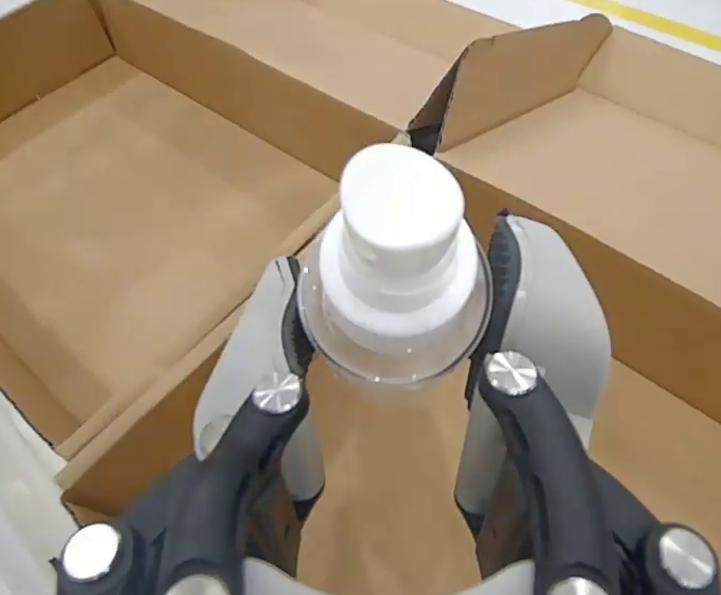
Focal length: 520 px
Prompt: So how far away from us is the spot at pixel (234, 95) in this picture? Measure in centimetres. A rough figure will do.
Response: It's roughly 36 cm from the lens.

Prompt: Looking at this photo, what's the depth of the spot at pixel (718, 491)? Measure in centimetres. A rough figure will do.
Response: It's 22 cm away.

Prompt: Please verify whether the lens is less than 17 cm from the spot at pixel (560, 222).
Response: no

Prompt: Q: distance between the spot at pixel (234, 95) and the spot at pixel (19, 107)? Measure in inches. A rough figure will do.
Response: They're about 7 in apart.

